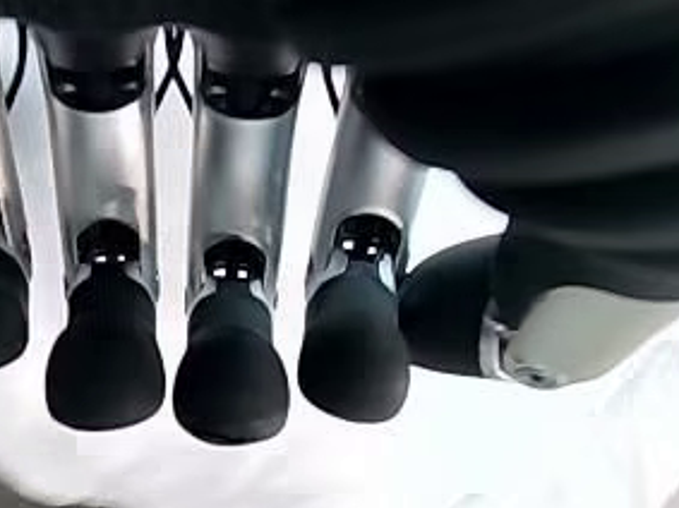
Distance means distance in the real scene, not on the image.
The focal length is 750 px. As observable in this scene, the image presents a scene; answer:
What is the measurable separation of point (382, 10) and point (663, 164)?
2.4cm

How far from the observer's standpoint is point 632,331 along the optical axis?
9.6 centimetres

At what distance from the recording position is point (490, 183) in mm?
72

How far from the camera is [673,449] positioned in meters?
1.301

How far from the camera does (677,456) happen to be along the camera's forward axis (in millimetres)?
1302

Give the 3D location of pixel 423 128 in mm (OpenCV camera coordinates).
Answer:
(7, -11, 73)

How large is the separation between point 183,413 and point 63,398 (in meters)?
0.020

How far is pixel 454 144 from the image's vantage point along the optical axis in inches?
2.80

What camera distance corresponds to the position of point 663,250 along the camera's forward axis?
0.072 metres

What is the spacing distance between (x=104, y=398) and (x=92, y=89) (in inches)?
1.83

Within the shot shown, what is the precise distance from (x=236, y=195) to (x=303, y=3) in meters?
0.060

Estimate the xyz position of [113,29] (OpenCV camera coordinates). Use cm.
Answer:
(-2.3, -2.2, 7.9)

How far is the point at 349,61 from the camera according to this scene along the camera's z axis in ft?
0.233

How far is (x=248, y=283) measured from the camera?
0.128 m

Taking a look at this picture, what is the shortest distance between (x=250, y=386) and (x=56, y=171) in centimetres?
4.9

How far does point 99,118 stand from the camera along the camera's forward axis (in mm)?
118

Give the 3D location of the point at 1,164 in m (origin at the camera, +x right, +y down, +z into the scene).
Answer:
(-0.053, -0.014, 0.118)
